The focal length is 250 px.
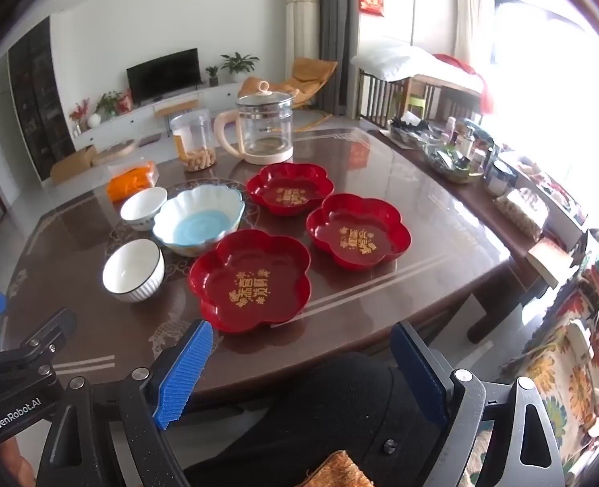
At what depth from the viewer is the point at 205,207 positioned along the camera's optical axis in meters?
0.498

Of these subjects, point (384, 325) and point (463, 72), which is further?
point (463, 72)

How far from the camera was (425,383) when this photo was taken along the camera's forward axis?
7.2 cm

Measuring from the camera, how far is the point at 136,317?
32.9 centimetres

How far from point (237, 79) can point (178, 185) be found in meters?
2.602

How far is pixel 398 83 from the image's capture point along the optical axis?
1.709 metres

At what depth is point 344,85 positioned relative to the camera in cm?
233.3

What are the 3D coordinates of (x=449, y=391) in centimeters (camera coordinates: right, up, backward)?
(5.0, -4.8, -6.0)

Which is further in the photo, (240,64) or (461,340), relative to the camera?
(240,64)

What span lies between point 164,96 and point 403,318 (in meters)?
3.241

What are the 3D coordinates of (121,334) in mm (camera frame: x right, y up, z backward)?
(-288, -143, -304)

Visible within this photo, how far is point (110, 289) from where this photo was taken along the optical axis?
0.306 meters

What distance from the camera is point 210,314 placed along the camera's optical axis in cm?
31.8

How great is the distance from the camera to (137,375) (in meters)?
0.064

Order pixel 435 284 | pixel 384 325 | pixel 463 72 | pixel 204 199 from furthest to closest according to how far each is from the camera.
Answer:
pixel 463 72 → pixel 204 199 → pixel 435 284 → pixel 384 325

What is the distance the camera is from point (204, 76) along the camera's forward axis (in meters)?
2.322

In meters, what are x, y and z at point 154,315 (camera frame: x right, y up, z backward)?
(-0.231, -0.112, -0.334)

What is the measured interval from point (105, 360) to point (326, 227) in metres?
0.456

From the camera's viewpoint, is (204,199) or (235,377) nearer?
(235,377)

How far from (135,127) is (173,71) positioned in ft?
2.625

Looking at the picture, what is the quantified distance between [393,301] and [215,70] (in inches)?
122.44

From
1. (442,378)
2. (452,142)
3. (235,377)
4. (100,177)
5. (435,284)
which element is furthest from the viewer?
(100,177)

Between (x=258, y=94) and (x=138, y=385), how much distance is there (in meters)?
0.671
